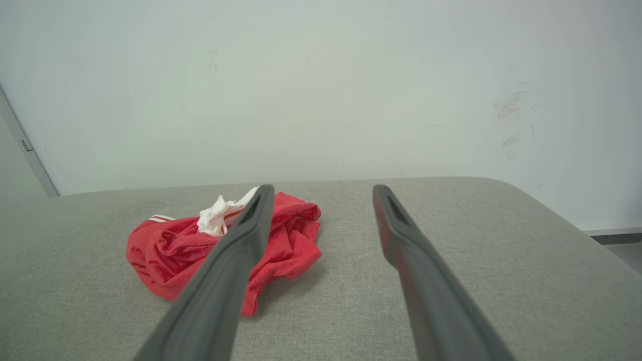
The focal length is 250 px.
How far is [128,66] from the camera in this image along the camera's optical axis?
2.020 feet

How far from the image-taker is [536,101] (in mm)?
583

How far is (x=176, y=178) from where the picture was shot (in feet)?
2.42

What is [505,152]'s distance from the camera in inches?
25.15

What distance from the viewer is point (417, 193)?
44.0cm

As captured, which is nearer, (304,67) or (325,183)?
(325,183)

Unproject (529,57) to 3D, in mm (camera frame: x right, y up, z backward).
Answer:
(488, 281, -547)

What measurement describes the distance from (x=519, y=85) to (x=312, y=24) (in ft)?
1.69

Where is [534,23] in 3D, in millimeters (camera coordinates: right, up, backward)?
(480, 346, -519)

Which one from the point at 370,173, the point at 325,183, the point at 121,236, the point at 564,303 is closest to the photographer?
the point at 564,303

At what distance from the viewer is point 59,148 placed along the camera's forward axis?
72.8cm

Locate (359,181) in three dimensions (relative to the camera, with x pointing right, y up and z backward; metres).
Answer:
(0.085, -0.006, -0.521)

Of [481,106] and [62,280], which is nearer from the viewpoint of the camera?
[62,280]

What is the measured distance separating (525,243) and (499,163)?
426 mm

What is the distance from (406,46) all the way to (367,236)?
46.5cm

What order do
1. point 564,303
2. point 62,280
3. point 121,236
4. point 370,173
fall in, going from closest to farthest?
point 564,303
point 62,280
point 121,236
point 370,173

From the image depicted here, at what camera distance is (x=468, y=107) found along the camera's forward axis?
602 millimetres

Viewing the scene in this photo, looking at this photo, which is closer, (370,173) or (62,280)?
(62,280)

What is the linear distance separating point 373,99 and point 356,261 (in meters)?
0.44

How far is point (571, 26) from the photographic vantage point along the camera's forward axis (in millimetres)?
514

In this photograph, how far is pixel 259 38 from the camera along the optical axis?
57.3 cm

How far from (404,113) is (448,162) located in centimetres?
18.7

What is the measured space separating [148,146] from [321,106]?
20.33 inches
